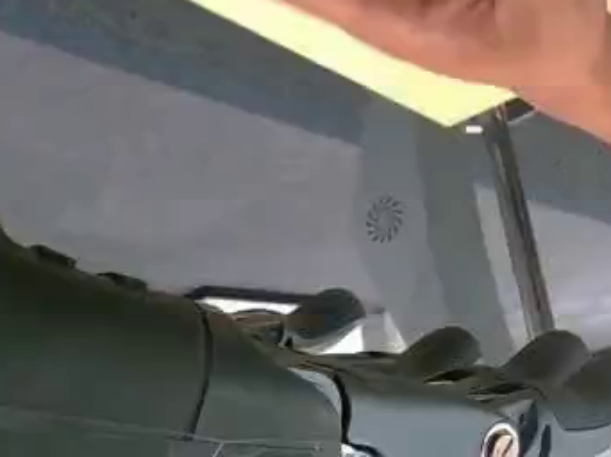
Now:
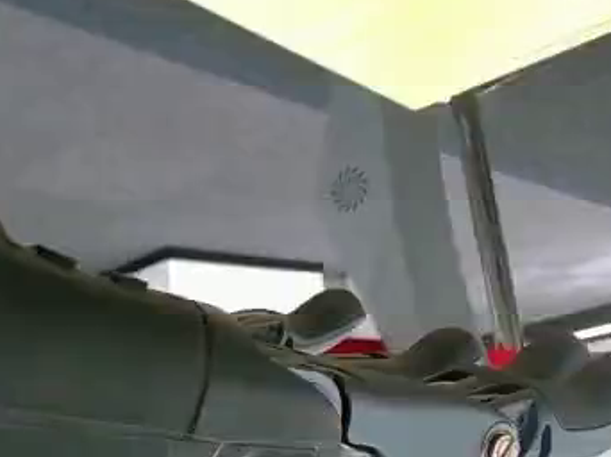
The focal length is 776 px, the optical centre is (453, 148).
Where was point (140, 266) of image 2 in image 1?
hidden
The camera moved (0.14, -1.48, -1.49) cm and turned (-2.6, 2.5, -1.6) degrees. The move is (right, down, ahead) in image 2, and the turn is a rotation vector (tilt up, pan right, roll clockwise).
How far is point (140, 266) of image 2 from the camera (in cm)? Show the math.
Match in image 1: hidden, so can't triangulate
Estimated depth: about 349.1 cm
